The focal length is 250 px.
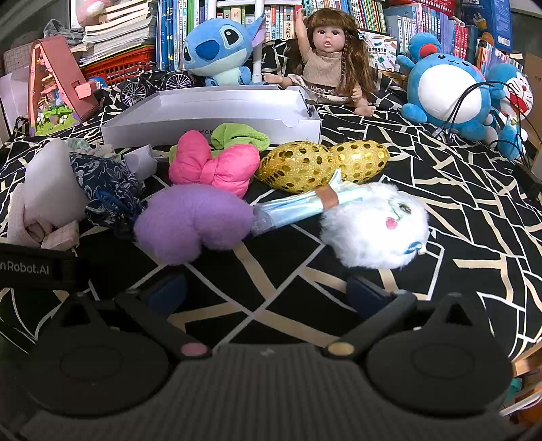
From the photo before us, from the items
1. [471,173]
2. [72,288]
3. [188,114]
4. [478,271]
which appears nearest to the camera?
[72,288]

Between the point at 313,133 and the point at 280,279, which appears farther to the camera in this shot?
the point at 313,133

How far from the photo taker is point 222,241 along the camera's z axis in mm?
151

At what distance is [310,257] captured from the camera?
0.168m

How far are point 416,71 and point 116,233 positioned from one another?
23.50 inches

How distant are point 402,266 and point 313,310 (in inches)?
3.06

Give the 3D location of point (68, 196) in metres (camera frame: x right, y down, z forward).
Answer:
(-0.161, -0.016, 0.156)

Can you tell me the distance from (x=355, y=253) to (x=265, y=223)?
61 millimetres

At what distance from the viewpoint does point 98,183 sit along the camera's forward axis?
0.152m

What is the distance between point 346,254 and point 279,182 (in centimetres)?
8.3

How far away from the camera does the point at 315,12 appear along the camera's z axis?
38.1 cm

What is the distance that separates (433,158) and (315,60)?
0.307 metres

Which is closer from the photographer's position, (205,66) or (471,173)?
(471,173)

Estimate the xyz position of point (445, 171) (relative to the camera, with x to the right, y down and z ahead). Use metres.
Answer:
(0.246, -0.062, 0.284)

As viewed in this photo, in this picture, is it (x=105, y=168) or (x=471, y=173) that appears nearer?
(x=105, y=168)

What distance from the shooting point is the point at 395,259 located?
145 mm

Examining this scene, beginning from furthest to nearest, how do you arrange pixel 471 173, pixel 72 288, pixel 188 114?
pixel 188 114
pixel 471 173
pixel 72 288

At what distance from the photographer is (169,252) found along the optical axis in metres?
0.141

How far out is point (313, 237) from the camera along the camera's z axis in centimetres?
18.3

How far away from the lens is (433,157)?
12.42 inches

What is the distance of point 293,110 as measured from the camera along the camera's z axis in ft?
1.334

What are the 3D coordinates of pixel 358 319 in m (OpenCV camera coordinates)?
(0.053, 0.060, 0.132)

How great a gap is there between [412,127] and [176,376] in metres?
0.511
